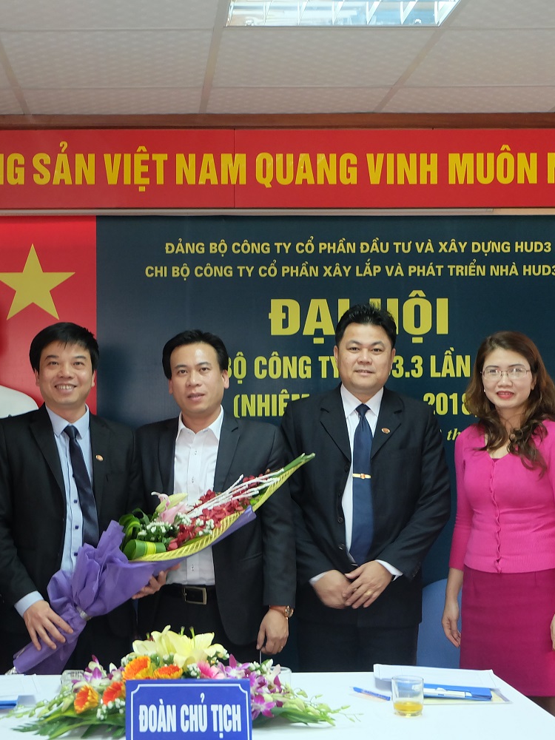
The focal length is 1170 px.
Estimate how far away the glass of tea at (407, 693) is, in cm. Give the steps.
Opposite edges: (407, 675), (407, 716)
Real size ≈ 8.7 cm
Apparent size = 716 - 675 = 41 px
Depth = focal length * real size / apparent size = 1170 * 8.7 / 41 = 248.3 cm
